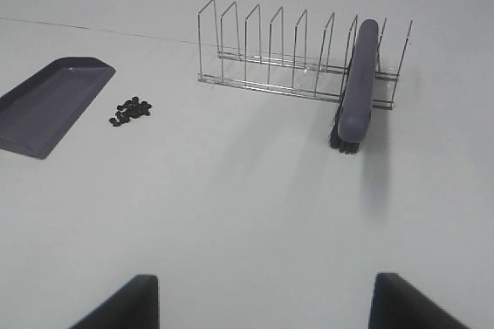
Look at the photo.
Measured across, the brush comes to 32 mm.
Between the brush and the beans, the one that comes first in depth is the brush.
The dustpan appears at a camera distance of 615 mm.
